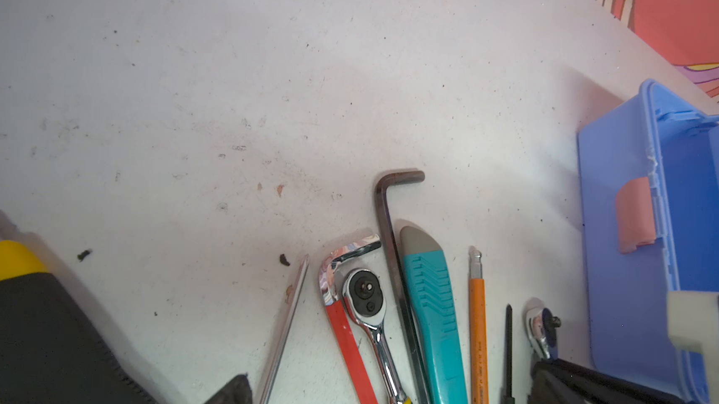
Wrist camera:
1. If the gripper needs to retreat from the ratchet wrench at (x=541, y=326), does it go right or left from the camera's viewpoint?
A. left B. right
A
2. If the red hex key at (x=353, y=355) were exchanged with the ratchet wrench at (x=541, y=326), would the red hex key at (x=353, y=355) have to travel rightward in the camera's view?
A. yes B. no
A
3. In a horizontally flipped copy of this photo, which side of the orange hex key at (x=476, y=355) would the red hex key at (x=353, y=355) be on: right or left?
A. right B. left
A
4. Reading the camera's view from left to right, is the gripper reached before the orange hex key at (x=476, y=355)?
A. yes B. no
A
